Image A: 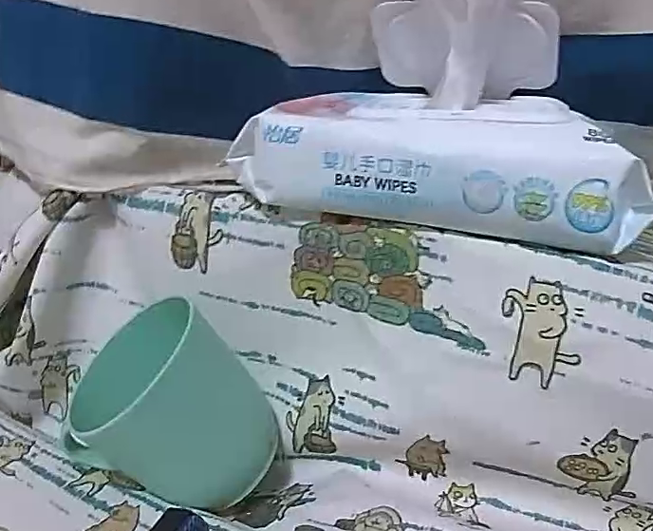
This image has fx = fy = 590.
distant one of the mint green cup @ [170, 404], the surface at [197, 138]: The surface at [197, 138].
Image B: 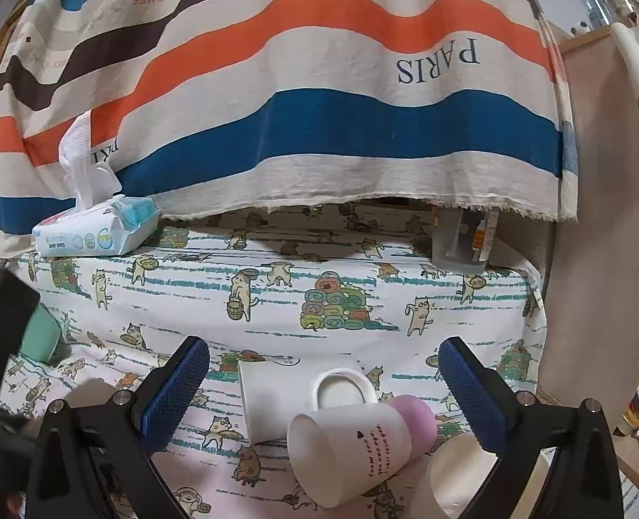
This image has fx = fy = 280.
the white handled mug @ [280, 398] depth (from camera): 20.6 centimeters.
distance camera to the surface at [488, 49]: 18.1 centimeters.
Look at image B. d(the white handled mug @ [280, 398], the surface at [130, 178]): 36.9 centimeters.
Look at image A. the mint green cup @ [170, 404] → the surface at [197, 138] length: 17.3 centimeters.
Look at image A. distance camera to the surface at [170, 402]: 25.8 centimeters.
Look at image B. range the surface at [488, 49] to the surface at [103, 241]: 49.0 centimeters.
